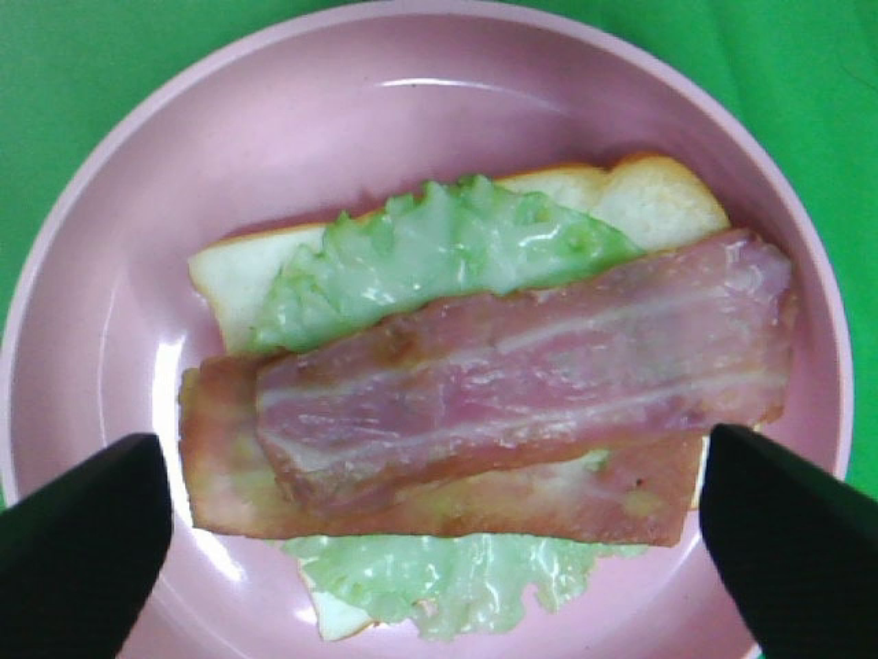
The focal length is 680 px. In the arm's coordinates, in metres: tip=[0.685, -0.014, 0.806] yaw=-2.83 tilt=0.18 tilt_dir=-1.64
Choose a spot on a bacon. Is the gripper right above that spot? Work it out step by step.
Bacon: at (461, 387)
Where the gripper would land: (419, 393)
Error right in the image ≈ 0.011 m
Error up in the image ≈ 0.001 m
Image right, in the arm's axes = (cos(yaw), sin(yaw)) = (cos(-2.83), sin(-2.83)) = (-0.952, -0.307)
Image up, in the arm's axes = (-sin(yaw), cos(yaw)) = (0.307, -0.952)
Move = error right × image right + error up × image up = 0.011 × (-0.952, -0.307) + 0.001 × (0.307, -0.952) = (-0.010, -0.004) m
New position = tip + move = (0.685, -0.014) + (-0.010, -0.004) = (0.675, -0.018) m
Length of the move = √((-0.010)² + (-0.004)²) = 0.011 m
Lined up (within 0.02 m)? 0.011 < 0.02, so yes
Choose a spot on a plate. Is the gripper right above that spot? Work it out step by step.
Plate: at (331, 110)
Where the gripper would land: (419, 393)
Error right in the image ≈ -0.023 m
Error up in the image ≈ 0.067 m
Image right, in the arm's axes = (cos(yaw), sin(yaw)) = (cos(-2.83), sin(-2.83)) = (-0.952, -0.307)
Image up, in the arm's axes = (-sin(yaw), cos(yaw)) = (0.307, -0.952)
Move = error right × image right + error up × image up = -0.023 × (-0.952, -0.307) + 0.067 × (0.307, -0.952) = (0.042, -0.057) m
New position = tip + move = (0.685, -0.014) + (0.042, -0.057) = (0.727, -0.071) m
Length of the move = √(0.042² + (-0.057)²) = 0.071 m
Lined up (within 0.02 m)? 0.071 ≥ 0.02, so no
